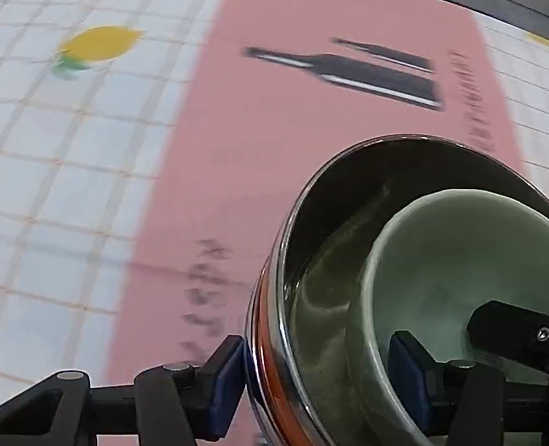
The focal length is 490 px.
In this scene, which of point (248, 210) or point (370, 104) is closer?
point (248, 210)

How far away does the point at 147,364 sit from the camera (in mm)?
239

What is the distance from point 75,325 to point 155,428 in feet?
0.612

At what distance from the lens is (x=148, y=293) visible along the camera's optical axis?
0.261m

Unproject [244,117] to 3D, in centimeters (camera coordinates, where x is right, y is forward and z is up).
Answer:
(-2.3, 34.9, 7.7)

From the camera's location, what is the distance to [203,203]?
0.300 meters

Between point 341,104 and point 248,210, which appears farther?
point 341,104

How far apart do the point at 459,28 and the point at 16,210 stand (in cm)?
48.0

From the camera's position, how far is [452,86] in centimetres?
42.3

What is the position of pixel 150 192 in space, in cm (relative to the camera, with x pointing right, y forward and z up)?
(-7.8, 29.8, 1.9)

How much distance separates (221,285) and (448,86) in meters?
0.292

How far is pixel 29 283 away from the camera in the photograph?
0.820 feet

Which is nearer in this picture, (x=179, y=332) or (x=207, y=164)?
(x=179, y=332)

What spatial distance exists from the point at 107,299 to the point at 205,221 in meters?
0.077

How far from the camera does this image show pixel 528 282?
0.148 m

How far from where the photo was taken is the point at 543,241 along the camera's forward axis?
0.468ft

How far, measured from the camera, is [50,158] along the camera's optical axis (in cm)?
29.9
